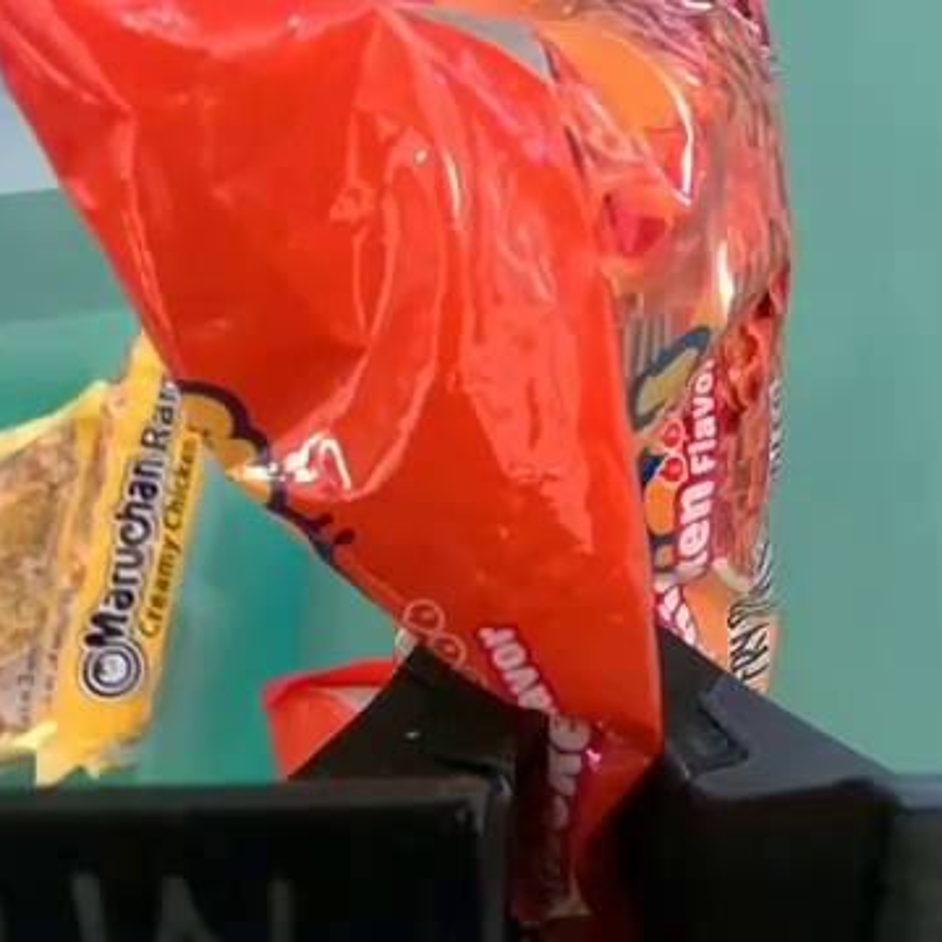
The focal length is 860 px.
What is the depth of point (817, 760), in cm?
6.3
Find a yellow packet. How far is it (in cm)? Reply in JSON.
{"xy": [147, 459], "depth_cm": 23.7}
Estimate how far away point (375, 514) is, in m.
0.065
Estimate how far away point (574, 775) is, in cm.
7.1
